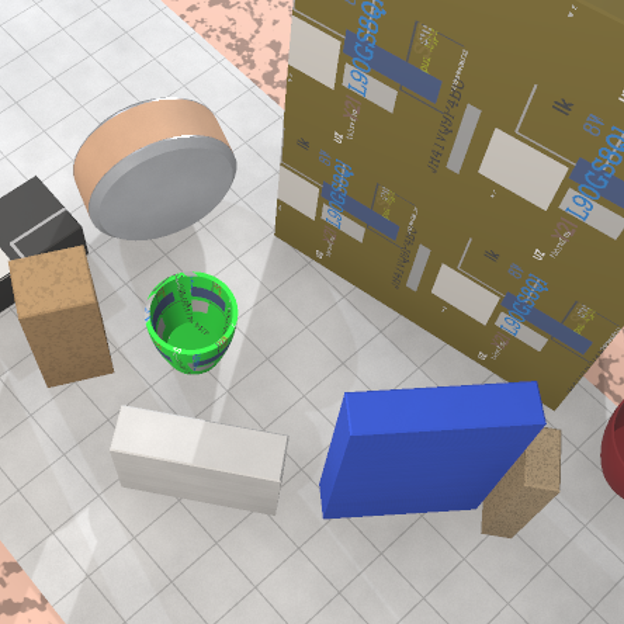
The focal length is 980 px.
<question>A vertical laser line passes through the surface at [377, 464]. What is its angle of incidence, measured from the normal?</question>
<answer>90 deg</answer>
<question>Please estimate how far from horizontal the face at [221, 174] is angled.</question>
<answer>90 deg</answer>
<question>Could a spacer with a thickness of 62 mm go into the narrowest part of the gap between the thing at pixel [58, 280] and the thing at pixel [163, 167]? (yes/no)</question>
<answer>No</answer>
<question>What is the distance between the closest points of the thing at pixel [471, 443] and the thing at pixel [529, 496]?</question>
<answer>3 mm</answer>
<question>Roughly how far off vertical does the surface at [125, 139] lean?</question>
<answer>70 deg</answer>
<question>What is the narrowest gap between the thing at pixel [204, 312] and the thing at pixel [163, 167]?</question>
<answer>47 mm</answer>
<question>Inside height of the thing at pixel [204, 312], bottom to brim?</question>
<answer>39 mm</answer>
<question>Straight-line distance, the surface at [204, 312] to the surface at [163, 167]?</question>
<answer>81 mm</answer>
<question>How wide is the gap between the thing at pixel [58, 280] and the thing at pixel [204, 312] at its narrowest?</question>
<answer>21 mm</answer>
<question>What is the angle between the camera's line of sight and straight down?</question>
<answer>28 deg</answer>
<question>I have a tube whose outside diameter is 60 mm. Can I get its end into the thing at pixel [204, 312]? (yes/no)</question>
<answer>No</answer>
